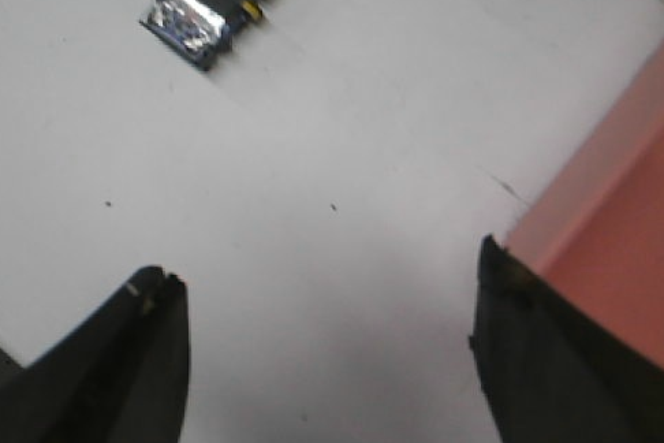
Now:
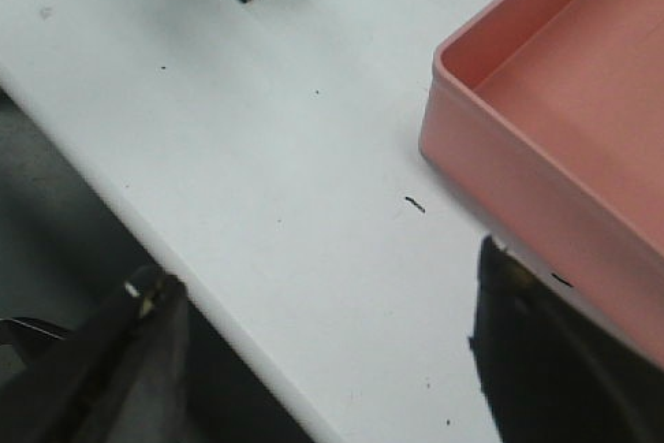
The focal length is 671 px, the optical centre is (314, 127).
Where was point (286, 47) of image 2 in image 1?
[278, 139]
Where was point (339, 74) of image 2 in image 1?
[362, 174]
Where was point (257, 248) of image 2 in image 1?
out of view
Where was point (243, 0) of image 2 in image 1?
[205, 67]
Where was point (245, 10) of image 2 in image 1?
[209, 82]
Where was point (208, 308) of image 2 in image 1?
out of view
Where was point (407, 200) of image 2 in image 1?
hidden
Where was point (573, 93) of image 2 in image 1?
out of view
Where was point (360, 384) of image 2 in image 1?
out of view
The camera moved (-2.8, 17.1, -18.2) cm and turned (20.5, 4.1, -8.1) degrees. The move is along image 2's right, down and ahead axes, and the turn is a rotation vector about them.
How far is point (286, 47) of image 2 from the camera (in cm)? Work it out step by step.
Match in image 1: (278, 139)
Lens distortion: small
Corrected for the turn = (278, 139) rotated by (-20.5, -4.1, 8.1) degrees = (205, 382)
Parallax in y = 382 − 47 = 335 px
Pixels from centre = 382 − 127 = 255 px
Depth = (focal length × move down − pixels from centre × move ahead) / parallax = (671 × 17.1 − 255 × (-18.2)) / 335 = (11474.1 − (-4641)) / 335 = 16115.1 / 335 = 48.1 cm
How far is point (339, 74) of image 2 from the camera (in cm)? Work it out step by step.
Match in image 1: (362, 174)
Lens distortion: small
Corrected for the turn = (362, 174) rotated by (-20.5, -4.1, 8.1) degrees = (290, 435)
Parallax in y = 435 − 74 = 361 px
Pixels from centre = 435 − 127 = 308 px
Depth = (focal length × move down − pixels from centre × move ahead) / parallax = (671 × 17.1 − 308 × (-18.2)) / 361 = (11474.1 − (-5605.6)) / 361 = 17079.7 / 361 = 47.3 cm
